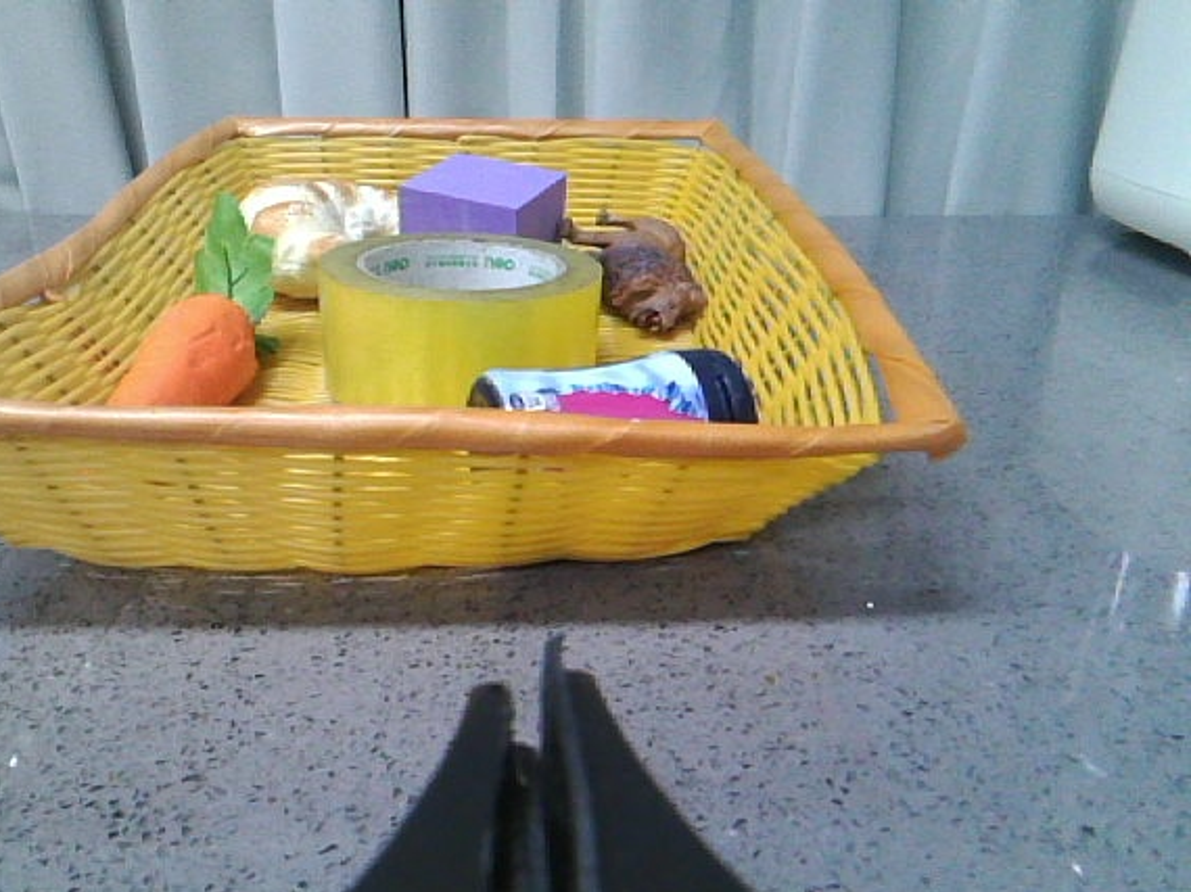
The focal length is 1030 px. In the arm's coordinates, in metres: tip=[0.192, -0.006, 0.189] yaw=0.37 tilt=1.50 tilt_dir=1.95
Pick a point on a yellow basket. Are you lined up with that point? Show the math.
Yellow basket: at (398, 494)
Spot straight below the gripper: below the picture
Gap right in the picture ≈ -0.036 m
Gap up in the picture ≈ 0.143 m
Picture right, in the arm's axes = (cos(yaw), sin(yaw)) = (cos(0.37), sin(0.37)) = (0.932, 0.362)
Picture up, in the arm's axes = (-sin(yaw), cos(yaw)) = (-0.362, 0.932)
Move = gap right * picture right + gap up * picture up = -0.036 * (0.932, 0.362) + 0.143 * (-0.362, 0.932) = (-0.085, 0.120) m
New position = tip + move = (0.192, -0.006) + (-0.085, 0.120) = (0.107, 0.114) m
Length of the move = sqrt((-0.085)^2 + 0.120^2) = 0.147 m
Lined up (within 0.02 m)? 0.147 >= 0.02, so no
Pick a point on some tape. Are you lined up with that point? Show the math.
Tape: at (456, 316)
Spot straight below the gripper: below the picture
Gap right in the picture ≈ -0.027 m
Gap up in the picture ≈ 0.255 m
Picture right, in the arm's axes = (cos(yaw), sin(yaw)) = (cos(0.37), sin(0.37)) = (0.932, 0.362)
Picture up, in the arm's axes = (-sin(yaw), cos(yaw)) = (-0.362, 0.932)
Move = gap right * picture right + gap up * picture up = -0.027 * (0.932, 0.362) + 0.255 * (-0.362, 0.932) = (-0.117, 0.228) m
New position = tip + move = (0.192, -0.006) + (-0.117, 0.228) = (0.075, 0.222) m
Length of the move = sqrt((-0.117)^2 + 0.228^2) = 0.256 m
Lined up (within 0.02 m)? 0.256 >= 0.02, so no
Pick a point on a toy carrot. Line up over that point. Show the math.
Toy carrot: at (189, 351)
Spot straight below the gripper: below the picture
Gap right in the picture ≈ -0.124 m
Gap up in the picture ≈ 0.261 m
Picture right, in the arm's axes = (cos(yaw), sin(yaw)) = (cos(0.37), sin(0.37)) = (0.932, 0.362)
Picture up, in the arm's axes = (-sin(yaw), cos(yaw)) = (-0.362, 0.932)
Move = gap right * picture right + gap up * picture up = -0.124 * (0.932, 0.362) + 0.261 * (-0.362, 0.932) = (-0.210, 0.198) m
New position = tip + move = (0.192, -0.006) + (-0.210, 0.198) = (-0.018, 0.192) m
Length of the move = sqrt((-0.210)^2 + 0.198^2) = 0.289 m
Already lined up (within 0.02 m)? 0.289 >= 0.02, so no
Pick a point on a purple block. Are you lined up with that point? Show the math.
Purple block: at (481, 195)
Spot straight below the gripper: below the picture
Gap right in the picture ≈ -0.022 m
Gap up in the picture ≈ 0.375 m
Picture right, in the arm's axes = (cos(yaw), sin(yaw)) = (cos(0.37), sin(0.37)) = (0.932, 0.362)
Picture up, in the arm's axes = (-sin(yaw), cos(yaw)) = (-0.362, 0.932)
Move = gap right * picture right + gap up * picture up = -0.022 * (0.932, 0.362) + 0.375 * (-0.362, 0.932) = (-0.156, 0.342) m
New position = tip + move = (0.192, -0.006) + (-0.156, 0.342) = (0.036, 0.336) m
Length of the move = sqrt((-0.156)^2 + 0.342^2) = 0.376 m
Lined up (within 0.02 m)? 0.376 >= 0.02, so no
